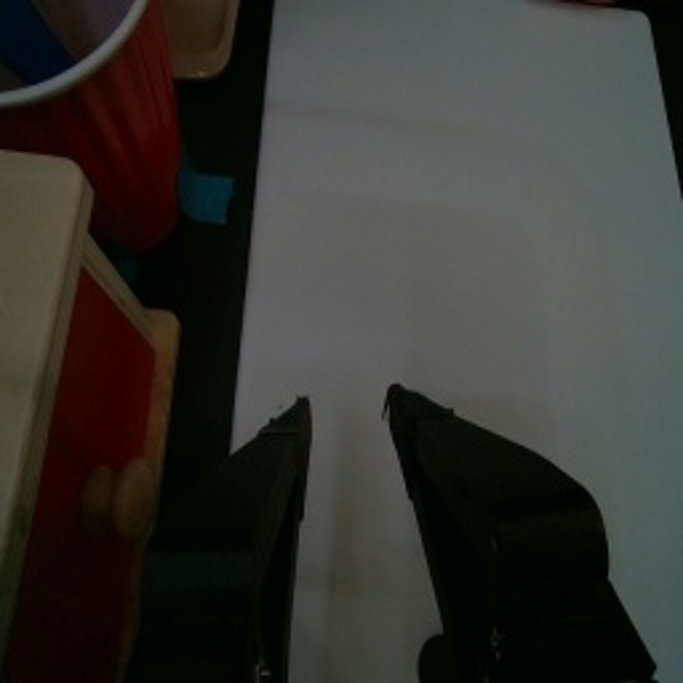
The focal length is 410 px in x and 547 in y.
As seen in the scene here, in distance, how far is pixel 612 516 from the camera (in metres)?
0.200

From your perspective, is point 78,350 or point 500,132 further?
point 500,132

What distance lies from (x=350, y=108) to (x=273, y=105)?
45 millimetres

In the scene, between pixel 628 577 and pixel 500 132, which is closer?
pixel 628 577

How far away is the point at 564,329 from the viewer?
0.220 m

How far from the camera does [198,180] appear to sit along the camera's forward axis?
226 millimetres

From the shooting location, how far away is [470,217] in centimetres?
23.1

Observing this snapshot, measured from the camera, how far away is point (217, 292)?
0.212 meters

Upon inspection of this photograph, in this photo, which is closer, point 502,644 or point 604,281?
point 502,644

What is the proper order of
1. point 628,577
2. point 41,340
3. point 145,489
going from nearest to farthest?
point 41,340
point 145,489
point 628,577

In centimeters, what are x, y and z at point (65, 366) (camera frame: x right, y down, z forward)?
(-8.1, 0.4, 12.0)

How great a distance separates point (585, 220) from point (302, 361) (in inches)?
6.86

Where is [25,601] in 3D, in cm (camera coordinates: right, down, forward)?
(-8.4, 5.0, 10.8)

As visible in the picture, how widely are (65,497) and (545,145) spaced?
0.889 ft

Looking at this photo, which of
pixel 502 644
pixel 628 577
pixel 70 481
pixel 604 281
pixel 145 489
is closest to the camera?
pixel 502 644

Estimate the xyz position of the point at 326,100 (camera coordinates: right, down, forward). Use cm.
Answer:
(-0.9, -11.0, 24.2)

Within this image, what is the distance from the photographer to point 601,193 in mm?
241

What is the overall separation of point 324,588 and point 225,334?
0.103 m

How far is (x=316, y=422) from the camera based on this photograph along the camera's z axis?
0.657 feet

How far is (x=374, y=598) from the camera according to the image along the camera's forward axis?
185 millimetres

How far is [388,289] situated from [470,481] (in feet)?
0.468

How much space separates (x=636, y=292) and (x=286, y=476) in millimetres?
224

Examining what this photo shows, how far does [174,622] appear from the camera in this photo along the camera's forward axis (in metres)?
0.069
